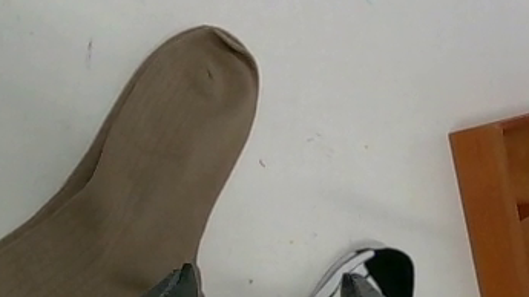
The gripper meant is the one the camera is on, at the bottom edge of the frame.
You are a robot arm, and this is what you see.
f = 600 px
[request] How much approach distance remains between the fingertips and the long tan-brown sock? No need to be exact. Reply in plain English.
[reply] Measured along the approach axis, the fingertips are short of the long tan-brown sock by 110 mm.
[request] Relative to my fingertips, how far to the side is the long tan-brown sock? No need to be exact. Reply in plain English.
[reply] Measured left/right from the fingertips, the long tan-brown sock sits 81 mm left.
